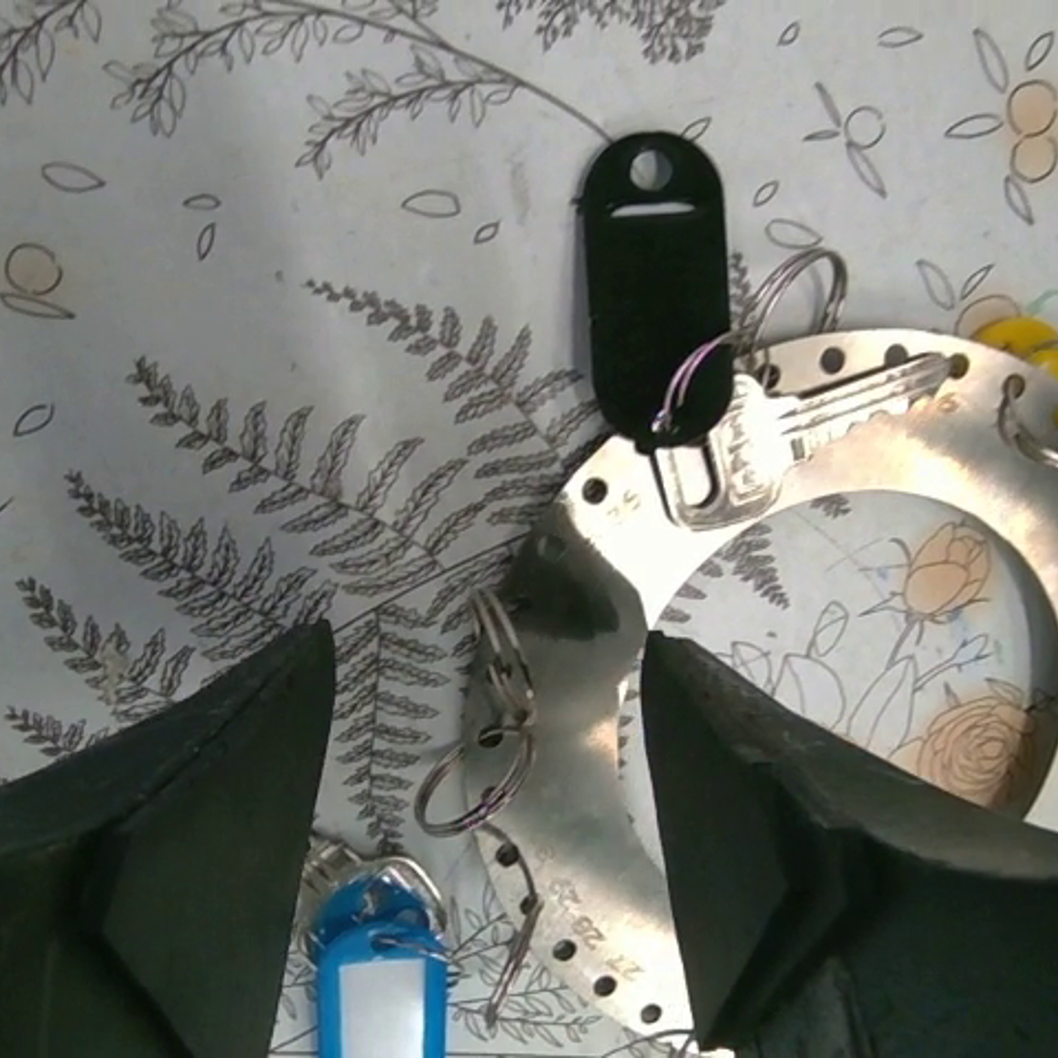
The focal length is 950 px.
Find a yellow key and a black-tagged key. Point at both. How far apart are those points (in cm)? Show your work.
Yellow key: at (1019, 336), depth ≈ 16.6 cm
Black-tagged key: at (651, 203), depth ≈ 14.6 cm
Difference across the image ≈ 7.0 cm
Depth difference = 16.6 - 14.6 = 2.0 cm
Straight-line distance = √(difference across the image² + depth difference²) = √(7.0² + 2.0²) = 7.3 cm
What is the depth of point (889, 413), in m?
0.16
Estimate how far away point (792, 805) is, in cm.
8.0
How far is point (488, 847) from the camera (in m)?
0.17
